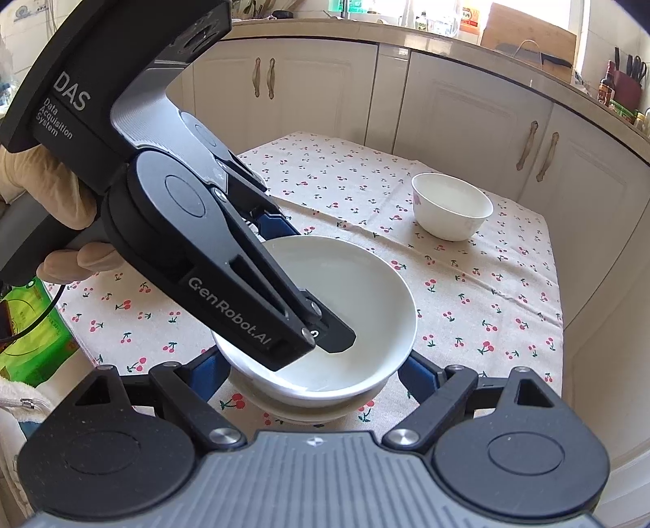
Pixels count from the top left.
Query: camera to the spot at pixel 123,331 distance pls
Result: I'd estimate 23.0 centimetres.
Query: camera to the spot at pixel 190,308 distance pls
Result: I'd estimate 8.3 centimetres.
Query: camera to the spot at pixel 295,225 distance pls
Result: I'd estimate 36.1 centimetres.
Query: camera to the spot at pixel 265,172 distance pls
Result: I'd estimate 47.0 centimetres.
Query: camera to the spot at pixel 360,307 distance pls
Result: I'd estimate 17.7 centimetres.
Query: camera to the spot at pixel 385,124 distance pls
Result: I'd estimate 74.8 centimetres.
